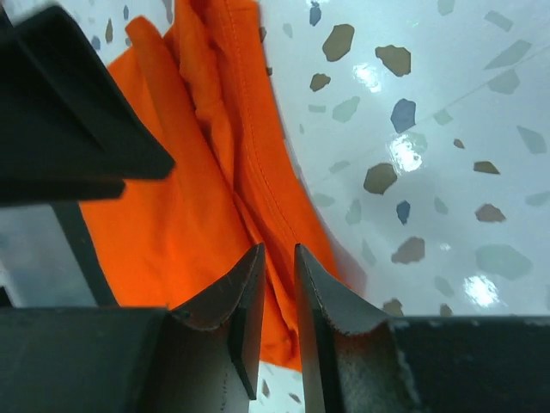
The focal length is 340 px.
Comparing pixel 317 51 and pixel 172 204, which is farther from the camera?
pixel 172 204

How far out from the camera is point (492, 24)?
129 millimetres

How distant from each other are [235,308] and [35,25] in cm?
11.8

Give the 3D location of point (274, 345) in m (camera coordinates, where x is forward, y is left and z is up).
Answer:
(0.229, 0.005, -0.091)

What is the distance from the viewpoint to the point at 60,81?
0.413ft

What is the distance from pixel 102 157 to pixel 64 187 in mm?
50

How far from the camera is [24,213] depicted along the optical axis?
20.54 inches

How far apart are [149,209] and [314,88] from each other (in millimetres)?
151

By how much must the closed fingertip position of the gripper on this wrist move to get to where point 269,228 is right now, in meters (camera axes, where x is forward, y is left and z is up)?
(0.072, 0.007, 0.007)

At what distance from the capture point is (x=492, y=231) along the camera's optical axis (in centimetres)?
14.8

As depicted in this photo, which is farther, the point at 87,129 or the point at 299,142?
the point at 299,142

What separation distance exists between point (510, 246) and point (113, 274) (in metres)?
0.28

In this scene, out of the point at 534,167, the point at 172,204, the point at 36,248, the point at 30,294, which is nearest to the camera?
the point at 534,167

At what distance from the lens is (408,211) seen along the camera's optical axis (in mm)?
169

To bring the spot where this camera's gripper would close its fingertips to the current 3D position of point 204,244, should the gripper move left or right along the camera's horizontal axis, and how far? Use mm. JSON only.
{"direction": "left", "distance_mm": 51}

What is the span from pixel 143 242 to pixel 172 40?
0.15 meters

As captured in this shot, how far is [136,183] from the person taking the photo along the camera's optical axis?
0.822 feet

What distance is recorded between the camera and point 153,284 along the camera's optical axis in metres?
0.27

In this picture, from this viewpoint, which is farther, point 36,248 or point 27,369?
point 36,248

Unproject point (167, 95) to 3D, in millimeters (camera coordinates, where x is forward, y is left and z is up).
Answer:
(209, 71, 73)

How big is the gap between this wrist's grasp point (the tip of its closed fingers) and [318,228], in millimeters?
58

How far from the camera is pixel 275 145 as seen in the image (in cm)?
20.2

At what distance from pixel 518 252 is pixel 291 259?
12.0cm

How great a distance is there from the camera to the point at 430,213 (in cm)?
16.3

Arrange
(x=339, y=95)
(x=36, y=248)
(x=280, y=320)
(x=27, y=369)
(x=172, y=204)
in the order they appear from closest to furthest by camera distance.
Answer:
(x=27, y=369) < (x=339, y=95) < (x=280, y=320) < (x=172, y=204) < (x=36, y=248)

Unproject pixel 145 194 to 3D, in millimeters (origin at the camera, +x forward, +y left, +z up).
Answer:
(251, 101, 13)

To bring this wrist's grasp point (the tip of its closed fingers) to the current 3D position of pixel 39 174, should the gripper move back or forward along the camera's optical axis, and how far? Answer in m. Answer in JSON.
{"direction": "back", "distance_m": 0.027}
